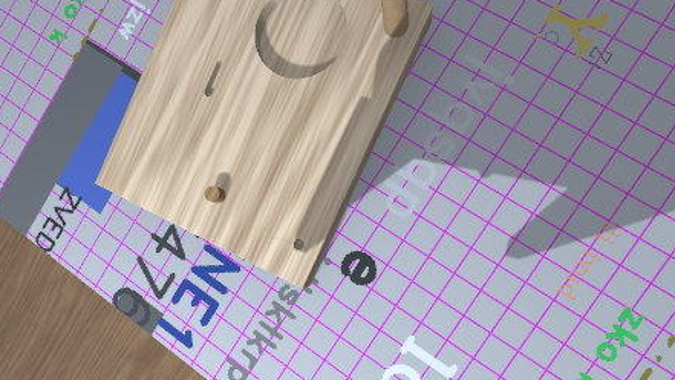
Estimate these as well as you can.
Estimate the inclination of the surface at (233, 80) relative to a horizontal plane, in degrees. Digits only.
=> 0
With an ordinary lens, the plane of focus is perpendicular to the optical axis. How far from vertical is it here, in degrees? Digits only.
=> 77
